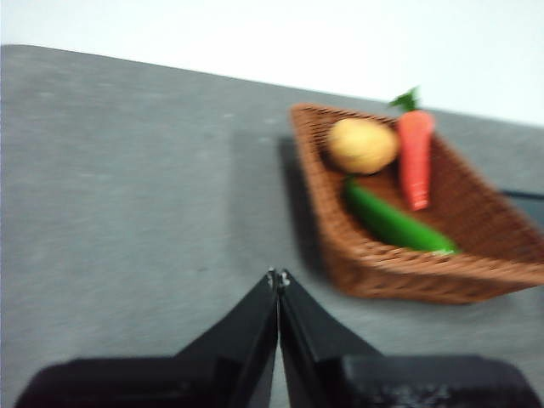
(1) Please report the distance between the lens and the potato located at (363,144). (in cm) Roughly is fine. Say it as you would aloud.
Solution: Forty-two centimetres.
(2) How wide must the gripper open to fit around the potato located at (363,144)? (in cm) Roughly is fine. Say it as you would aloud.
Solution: Eight centimetres.
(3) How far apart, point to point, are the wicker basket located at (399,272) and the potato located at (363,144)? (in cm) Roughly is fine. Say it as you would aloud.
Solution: Twenty centimetres.
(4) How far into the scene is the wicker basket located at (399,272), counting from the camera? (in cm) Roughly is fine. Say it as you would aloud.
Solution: Twenty-five centimetres.
